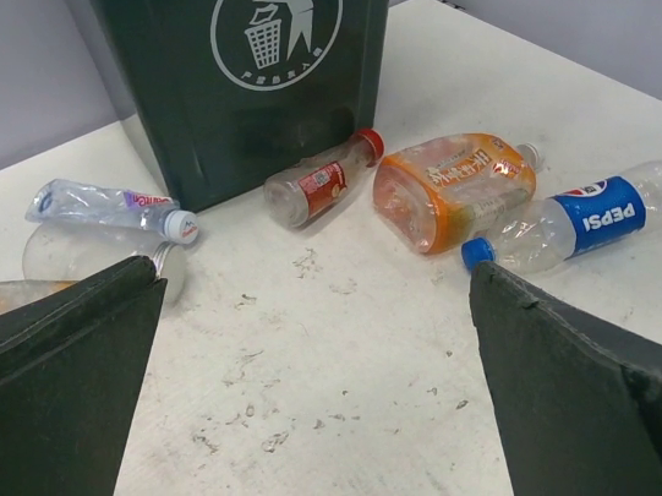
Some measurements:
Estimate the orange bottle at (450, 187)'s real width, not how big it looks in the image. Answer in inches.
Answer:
I'd estimate 6.3 inches.
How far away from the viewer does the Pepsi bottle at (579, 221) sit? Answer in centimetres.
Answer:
Approximately 47.5 centimetres.
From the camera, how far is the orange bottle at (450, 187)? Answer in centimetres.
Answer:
Close to 50.9 centimetres.
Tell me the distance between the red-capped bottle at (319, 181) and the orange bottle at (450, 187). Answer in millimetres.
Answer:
The distance is about 127 millimetres.
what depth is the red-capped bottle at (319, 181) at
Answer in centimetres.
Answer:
It's 52.1 centimetres away.
